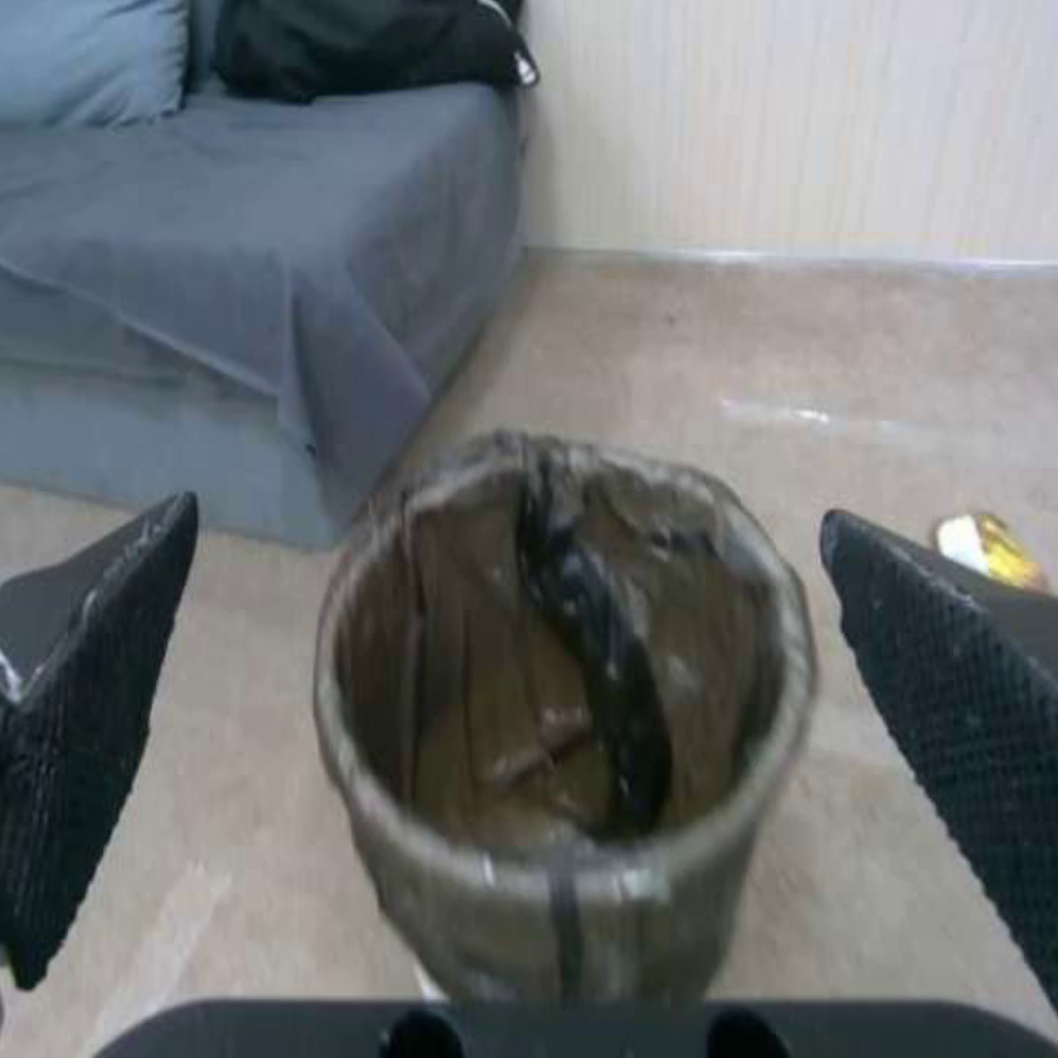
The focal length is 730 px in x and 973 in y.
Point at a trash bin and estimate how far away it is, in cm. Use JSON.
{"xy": [567, 664], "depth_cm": 51.8}
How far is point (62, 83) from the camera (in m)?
1.185
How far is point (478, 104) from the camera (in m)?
1.008
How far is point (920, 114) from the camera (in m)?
1.067
